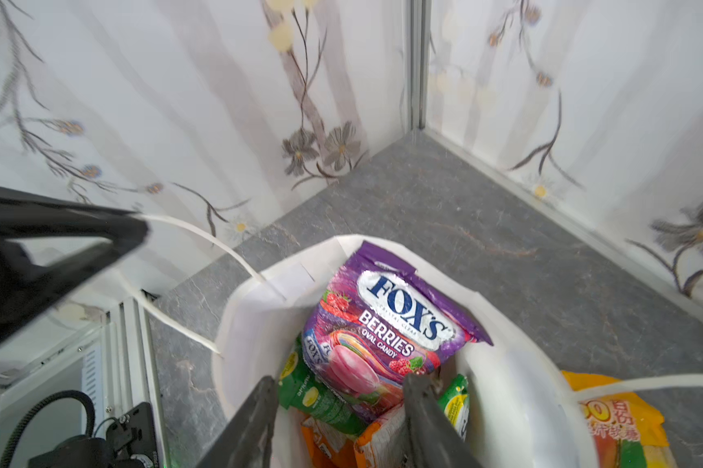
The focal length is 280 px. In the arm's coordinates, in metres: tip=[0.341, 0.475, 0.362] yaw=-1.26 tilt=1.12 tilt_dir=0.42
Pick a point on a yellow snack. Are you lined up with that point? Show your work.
Yellow snack: pixel (630, 440)
Spot straight below the gripper: (380, 433)
Error right in the image ≈ 0.228 m
Error up in the image ≈ -0.001 m
Image right, in the arm's axes = (cos(yaw), sin(yaw)) = (cos(-1.26), sin(-1.26)) = (0.306, -0.952)
Image up, in the arm's axes = (-sin(yaw), cos(yaw)) = (0.952, 0.306)
Move = error right × image right + error up × image up = 0.228 × (0.306, -0.952) + (-0.001) × (0.952, 0.306) = (0.069, -0.217) m
New position = tip + move = (0.341, 0.475) + (0.069, -0.217) = (0.410, 0.258) m
Distance to move = √(0.069² + (-0.217)²) = 0.228 m
Lined up (within 0.02 m)? 0.228 ≥ 0.02, so no
